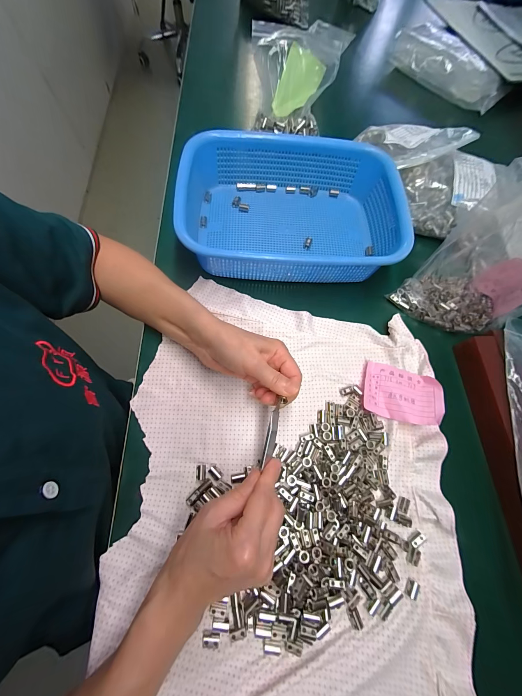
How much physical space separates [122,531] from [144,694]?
11.1 centimetres

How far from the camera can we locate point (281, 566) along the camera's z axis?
9.66 inches

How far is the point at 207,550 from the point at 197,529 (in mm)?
19

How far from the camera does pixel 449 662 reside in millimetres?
244

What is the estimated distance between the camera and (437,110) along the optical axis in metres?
0.590

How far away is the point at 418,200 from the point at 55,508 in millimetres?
551

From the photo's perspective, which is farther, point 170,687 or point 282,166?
point 282,166

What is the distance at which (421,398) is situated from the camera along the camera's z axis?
1.020 feet

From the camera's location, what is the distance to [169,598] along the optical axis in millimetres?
194

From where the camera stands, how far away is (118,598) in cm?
24.2

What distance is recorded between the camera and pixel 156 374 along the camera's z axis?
0.316 metres

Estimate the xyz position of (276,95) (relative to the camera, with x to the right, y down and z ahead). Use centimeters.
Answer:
(2.6, -42.0, 44.8)

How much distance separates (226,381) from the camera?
319 millimetres

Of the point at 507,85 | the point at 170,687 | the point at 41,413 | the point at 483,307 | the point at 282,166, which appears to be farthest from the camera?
the point at 507,85

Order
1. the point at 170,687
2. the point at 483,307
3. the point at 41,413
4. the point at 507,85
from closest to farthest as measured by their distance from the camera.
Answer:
1. the point at 41,413
2. the point at 170,687
3. the point at 483,307
4. the point at 507,85

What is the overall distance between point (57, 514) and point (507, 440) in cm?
41.7

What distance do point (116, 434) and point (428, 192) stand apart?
0.533m

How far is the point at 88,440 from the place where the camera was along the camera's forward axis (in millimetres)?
209

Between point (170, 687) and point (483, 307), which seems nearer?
point (170, 687)

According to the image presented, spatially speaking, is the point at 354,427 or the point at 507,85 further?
the point at 507,85

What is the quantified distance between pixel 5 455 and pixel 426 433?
0.377 m

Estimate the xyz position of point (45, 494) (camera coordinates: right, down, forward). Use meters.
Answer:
(-0.134, 0.092, 0.168)

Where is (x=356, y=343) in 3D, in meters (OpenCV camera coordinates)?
(0.124, -0.006, 0.351)
